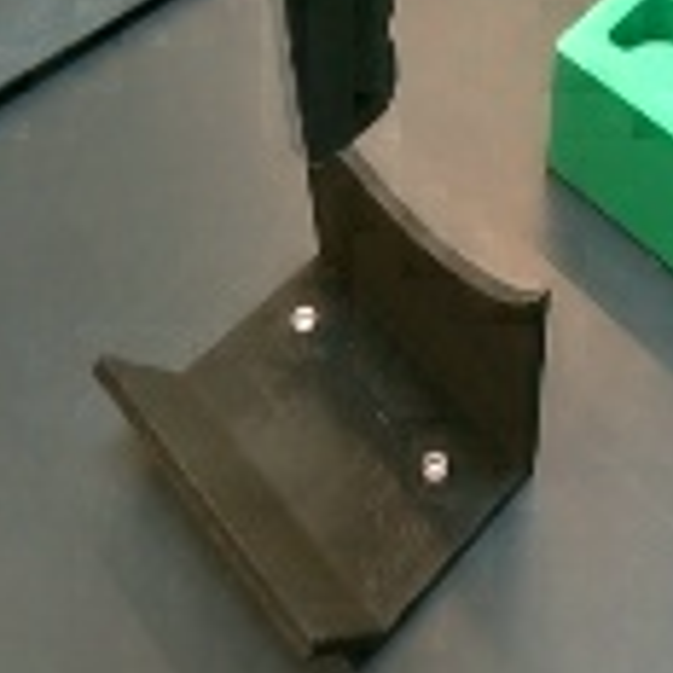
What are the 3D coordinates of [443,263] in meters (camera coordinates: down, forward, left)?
(-0.018, 0.312, -0.038)

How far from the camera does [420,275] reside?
32.9 centimetres

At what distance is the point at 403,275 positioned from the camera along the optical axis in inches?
13.36

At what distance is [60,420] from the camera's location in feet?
1.228

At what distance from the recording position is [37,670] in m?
0.320

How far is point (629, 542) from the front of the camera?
31.5 centimetres

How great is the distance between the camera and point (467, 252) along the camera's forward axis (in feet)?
1.161

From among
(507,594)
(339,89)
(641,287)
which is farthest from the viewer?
(641,287)

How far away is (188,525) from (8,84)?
21.6cm

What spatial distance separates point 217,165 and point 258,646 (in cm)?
18.9

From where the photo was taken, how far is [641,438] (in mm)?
337

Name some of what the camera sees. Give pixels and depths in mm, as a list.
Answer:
- dark notched fixture (333, 449): 342 mm

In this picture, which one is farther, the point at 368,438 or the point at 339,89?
the point at 368,438

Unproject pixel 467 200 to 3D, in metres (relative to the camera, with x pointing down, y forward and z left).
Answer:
(-0.046, 0.411, -0.060)

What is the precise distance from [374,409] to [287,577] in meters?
0.076

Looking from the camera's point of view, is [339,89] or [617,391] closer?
[339,89]

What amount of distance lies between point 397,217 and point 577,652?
13.1cm

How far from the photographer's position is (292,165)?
43.4cm
